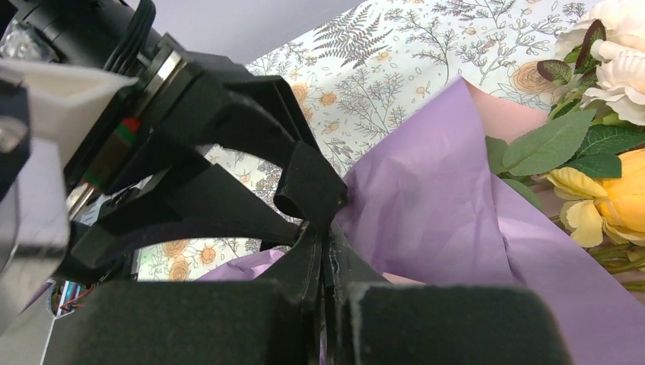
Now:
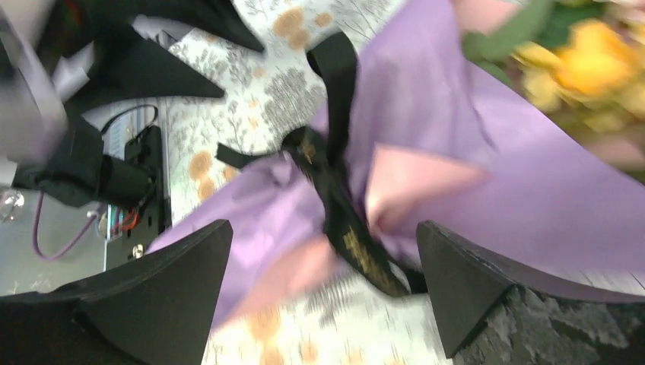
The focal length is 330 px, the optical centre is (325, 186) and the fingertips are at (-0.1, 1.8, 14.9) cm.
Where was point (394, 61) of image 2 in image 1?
[410, 166]
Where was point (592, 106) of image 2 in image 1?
[644, 247]
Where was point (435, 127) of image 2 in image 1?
[453, 252]
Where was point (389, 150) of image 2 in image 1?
[395, 275]
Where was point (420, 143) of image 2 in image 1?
[433, 266]
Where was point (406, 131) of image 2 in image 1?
[418, 250]
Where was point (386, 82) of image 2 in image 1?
[398, 191]
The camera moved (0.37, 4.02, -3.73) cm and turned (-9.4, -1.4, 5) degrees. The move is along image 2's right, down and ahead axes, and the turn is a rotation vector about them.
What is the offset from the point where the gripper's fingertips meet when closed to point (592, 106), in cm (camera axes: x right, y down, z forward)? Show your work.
In image 1: (644, 247)
Lens distortion: small
Without the rotation = (644, 247) rotated by (9.4, 1.4, -5) degrees = (658, 164)
Parallax in x = 658 − 592 = 66 px
Pixels from centre = 658 − 325 = 333 px
Depth = (focal length × move right − pixels from centre × move ahead) ÷ parallax = (330 × 0.37 − 333 × (-3.73)) ÷ 66 = (122.1 − (-1242.09)) ÷ 66 = 1364.19 ÷ 66 = 20.7 cm
Right of the camera ≈ 17.0 cm
Down from the camera ≈ -5.1 cm
From the fingertips = (right, down, depth) − fingertips = (17.0, -5.1, 20.7) − (-0.1, 1.8, 14.9) = (17.1, -6.9, 5.8) cm
Between the fingers? no
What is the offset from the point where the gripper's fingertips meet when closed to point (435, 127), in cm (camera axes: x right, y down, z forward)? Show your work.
In image 1: (453, 252)
Lens distortion: small
Without the rotation = (453, 252) rotated by (9.4, 1.4, -5) degrees = (463, 186)
Parallax in y = 186 − 127 = 59 px
Pixels from centre = 186 − 186 = 0 px
Depth = (focal length × move down − pixels from centre × move ahead) ÷ parallax = (330 × 4.02 − 0 × (-3.73)) ÷ 59 = (1326.6 − 0) ÷ 59 = 1326.6 ÷ 59 = 22.5 cm
Right of the camera = (x − centre x) × depth ÷ focal length = (435 − 325) × 22.5 ÷ 330 = 7.5 cm
Down from the camera = (y − centre y) × depth ÷ focal length = (127 − 186) × 22.5 ÷ 330 = -4.0 cm
From the fingertips = (right, down, depth) − fingertips = (7.5, -4.0, 22.5) − (-0.1, 1.8, 14.9) = (7.6, -5.8, 7.6) cm
Between the fingers? no
